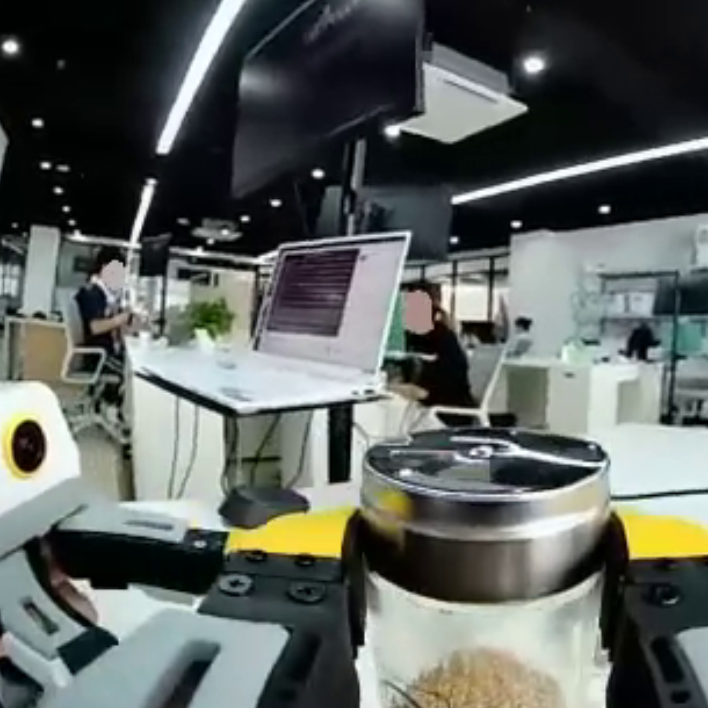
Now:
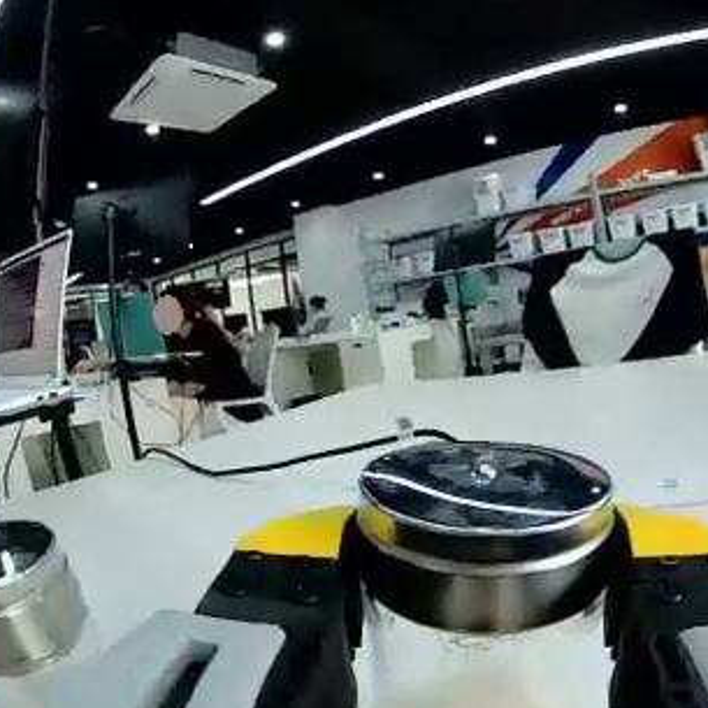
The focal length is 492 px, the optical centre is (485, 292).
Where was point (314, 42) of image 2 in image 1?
[565, 73]
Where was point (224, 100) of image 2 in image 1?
[472, 115]
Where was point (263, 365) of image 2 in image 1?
[484, 379]
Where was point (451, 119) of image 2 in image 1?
[684, 165]
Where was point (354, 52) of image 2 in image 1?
[599, 86]
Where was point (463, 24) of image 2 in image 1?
[707, 73]
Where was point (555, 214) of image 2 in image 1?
out of view
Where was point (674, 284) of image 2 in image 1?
out of view
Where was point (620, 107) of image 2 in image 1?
out of view
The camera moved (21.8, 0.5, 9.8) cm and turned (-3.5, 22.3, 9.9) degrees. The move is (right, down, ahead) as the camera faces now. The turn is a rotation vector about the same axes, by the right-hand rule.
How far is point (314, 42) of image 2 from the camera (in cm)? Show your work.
Same point in image 1: (565, 73)
Lens distortion: too large to triangulate
Depth by eye ≈ 313.8 cm
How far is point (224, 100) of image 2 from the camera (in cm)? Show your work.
Same point in image 1: (472, 115)
Lens distortion: too large to triangulate
Depth by eye ≈ 283.8 cm
